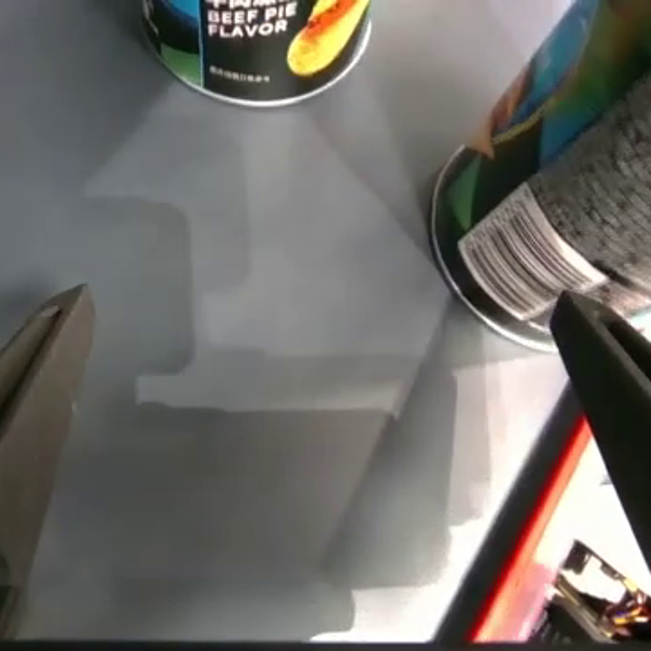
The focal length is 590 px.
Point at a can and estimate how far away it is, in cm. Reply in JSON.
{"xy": [261, 53], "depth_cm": 15.1}
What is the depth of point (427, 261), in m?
0.167
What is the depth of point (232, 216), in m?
0.165
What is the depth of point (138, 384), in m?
0.152
